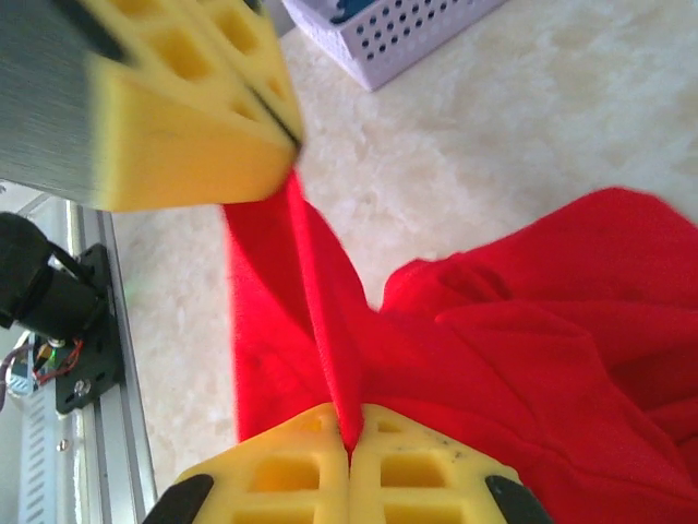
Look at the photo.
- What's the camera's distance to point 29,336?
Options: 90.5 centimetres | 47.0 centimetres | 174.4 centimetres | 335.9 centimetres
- 47.0 centimetres
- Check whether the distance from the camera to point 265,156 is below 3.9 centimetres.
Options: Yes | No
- No
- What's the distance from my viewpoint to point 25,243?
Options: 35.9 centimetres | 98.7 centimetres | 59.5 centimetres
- 35.9 centimetres
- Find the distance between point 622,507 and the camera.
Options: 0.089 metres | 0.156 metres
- 0.156 metres
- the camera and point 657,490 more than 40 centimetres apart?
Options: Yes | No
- No
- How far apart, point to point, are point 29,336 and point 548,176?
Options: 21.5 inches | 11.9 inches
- 21.5 inches
